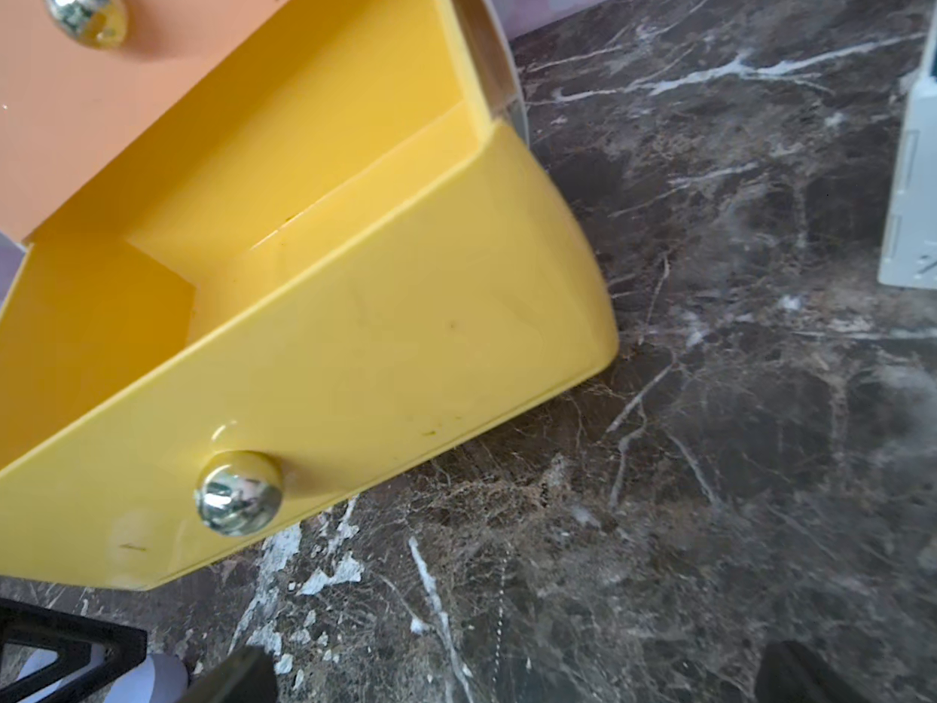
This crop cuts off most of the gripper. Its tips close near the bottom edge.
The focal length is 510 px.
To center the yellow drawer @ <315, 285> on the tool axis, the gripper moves 4 cm to the left and 6 cm up.
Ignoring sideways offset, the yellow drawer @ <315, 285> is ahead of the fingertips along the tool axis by 4 cm.
